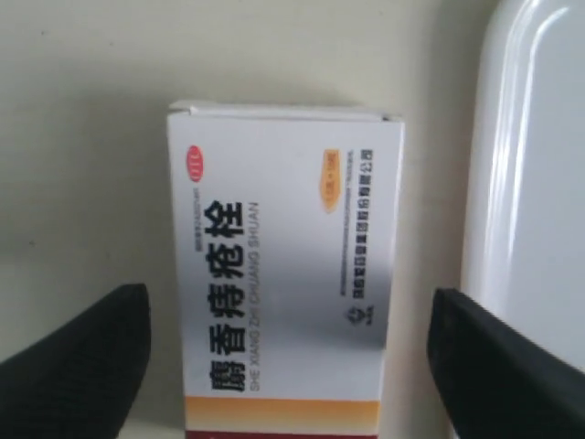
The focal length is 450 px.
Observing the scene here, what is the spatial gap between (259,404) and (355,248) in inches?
2.19

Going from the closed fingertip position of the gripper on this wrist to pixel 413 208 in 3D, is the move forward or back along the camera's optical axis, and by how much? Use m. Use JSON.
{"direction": "forward", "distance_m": 0.029}

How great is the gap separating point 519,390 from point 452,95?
0.089m

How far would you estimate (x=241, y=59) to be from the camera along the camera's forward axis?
135 mm

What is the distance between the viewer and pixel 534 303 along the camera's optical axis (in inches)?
6.24

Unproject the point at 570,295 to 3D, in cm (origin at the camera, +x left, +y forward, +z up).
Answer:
(-9.7, 15.8, -3.4)

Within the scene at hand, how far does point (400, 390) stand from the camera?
16.9 cm

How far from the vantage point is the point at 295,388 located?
0.131 metres

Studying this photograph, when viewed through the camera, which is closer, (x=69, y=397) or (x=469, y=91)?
(x=69, y=397)

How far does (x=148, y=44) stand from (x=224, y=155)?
4.8cm

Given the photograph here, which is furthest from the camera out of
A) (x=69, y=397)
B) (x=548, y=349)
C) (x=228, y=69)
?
(x=548, y=349)

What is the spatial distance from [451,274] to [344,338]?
51 mm

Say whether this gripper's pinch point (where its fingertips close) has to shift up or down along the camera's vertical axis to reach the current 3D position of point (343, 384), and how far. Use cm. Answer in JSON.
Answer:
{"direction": "down", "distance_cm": 2.2}

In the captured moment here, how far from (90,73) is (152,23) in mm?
24

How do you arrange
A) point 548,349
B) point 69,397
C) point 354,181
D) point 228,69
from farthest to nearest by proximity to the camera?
point 548,349 > point 228,69 > point 354,181 > point 69,397

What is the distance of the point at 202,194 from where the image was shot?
4.51 inches

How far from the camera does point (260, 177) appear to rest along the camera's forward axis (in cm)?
11.3

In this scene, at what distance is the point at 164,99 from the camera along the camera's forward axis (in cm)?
13.7

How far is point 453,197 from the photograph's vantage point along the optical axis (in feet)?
0.485

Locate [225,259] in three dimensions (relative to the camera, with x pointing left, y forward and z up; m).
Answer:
(0.017, 0.120, -0.016)

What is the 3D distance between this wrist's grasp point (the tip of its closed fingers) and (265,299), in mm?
10

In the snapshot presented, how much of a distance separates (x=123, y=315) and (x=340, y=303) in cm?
5.6

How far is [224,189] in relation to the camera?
0.114 metres

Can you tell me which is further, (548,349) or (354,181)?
(548,349)

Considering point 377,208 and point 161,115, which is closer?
point 377,208

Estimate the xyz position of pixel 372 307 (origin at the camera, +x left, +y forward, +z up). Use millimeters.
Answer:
(-22, 124, -30)

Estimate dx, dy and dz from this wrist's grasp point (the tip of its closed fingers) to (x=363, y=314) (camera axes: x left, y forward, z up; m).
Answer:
(-0.018, 0.005, 0.000)
